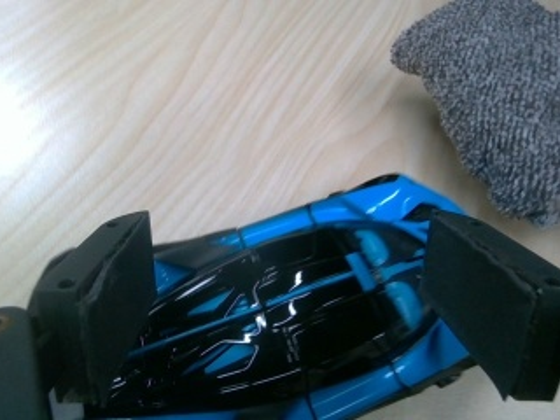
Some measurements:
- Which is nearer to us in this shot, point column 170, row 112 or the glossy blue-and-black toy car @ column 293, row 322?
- the glossy blue-and-black toy car @ column 293, row 322
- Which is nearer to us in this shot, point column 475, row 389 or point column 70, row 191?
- point column 475, row 389
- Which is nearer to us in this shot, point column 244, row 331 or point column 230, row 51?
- point column 244, row 331
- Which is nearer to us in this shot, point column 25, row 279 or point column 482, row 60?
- point column 25, row 279
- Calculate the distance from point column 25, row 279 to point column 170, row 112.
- 96 millimetres
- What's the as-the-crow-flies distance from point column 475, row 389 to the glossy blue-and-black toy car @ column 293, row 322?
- 80 millimetres
